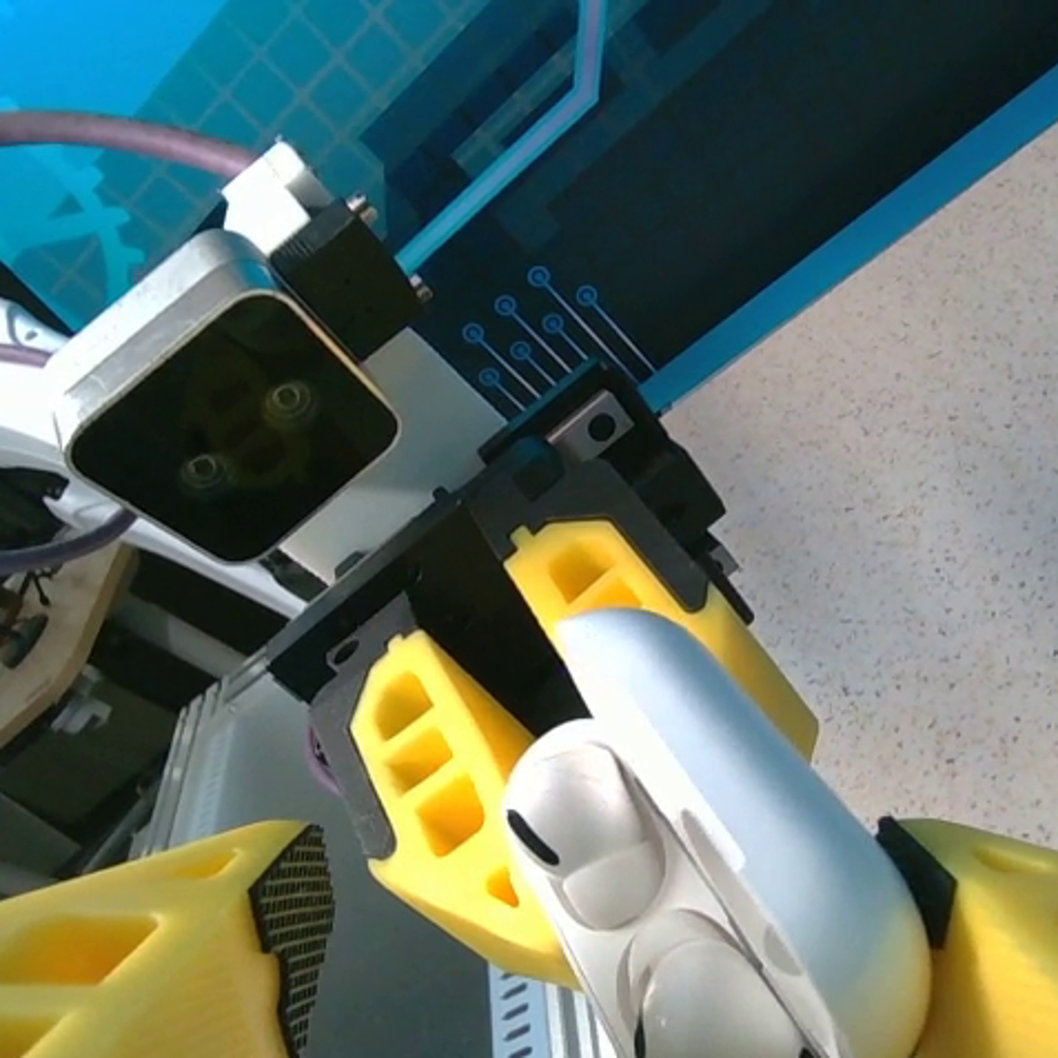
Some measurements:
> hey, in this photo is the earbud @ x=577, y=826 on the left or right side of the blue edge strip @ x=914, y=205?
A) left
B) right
A
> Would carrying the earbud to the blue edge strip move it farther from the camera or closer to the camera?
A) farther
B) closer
A
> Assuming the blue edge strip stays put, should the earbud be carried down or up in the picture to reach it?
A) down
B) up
B
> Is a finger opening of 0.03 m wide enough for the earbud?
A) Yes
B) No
A
